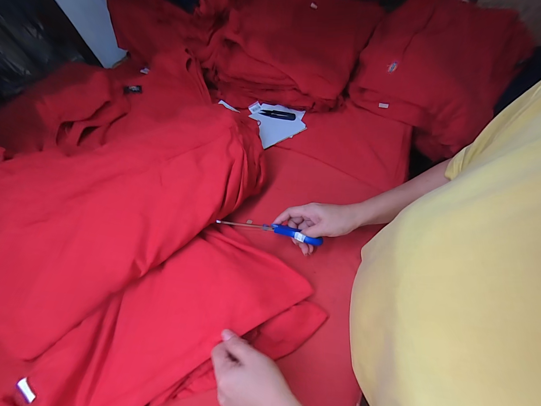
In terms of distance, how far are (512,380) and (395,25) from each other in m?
0.78

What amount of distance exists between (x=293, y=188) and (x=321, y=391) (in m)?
0.35

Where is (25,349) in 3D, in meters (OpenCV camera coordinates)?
(-0.359, 0.214, 0.336)

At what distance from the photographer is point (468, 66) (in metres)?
0.63

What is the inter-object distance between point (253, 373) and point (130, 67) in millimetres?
955

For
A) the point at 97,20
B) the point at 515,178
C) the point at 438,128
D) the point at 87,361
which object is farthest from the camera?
the point at 97,20

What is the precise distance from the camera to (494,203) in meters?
0.18

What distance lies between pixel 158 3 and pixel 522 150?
0.79 metres

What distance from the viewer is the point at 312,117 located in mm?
585

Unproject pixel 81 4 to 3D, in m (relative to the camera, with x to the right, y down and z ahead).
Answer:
(-0.628, -0.659, 0.765)

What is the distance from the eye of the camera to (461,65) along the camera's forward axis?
0.63m

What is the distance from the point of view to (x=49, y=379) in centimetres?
30.4

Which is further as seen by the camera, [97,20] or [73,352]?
[97,20]

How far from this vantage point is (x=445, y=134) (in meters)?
0.56

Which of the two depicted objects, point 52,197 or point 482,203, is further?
point 52,197

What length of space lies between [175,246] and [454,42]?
2.859 feet

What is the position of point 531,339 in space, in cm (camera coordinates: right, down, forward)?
(15.8, 8.3, 13.9)

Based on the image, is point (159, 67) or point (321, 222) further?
point (159, 67)

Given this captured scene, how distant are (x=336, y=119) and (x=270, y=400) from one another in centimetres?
56.0

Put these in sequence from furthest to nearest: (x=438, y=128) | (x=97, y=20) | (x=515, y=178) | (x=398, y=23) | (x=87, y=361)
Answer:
1. (x=97, y=20)
2. (x=398, y=23)
3. (x=438, y=128)
4. (x=87, y=361)
5. (x=515, y=178)

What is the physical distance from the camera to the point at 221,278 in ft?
1.22

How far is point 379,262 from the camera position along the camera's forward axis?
0.28 meters

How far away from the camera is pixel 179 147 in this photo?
0.39 m
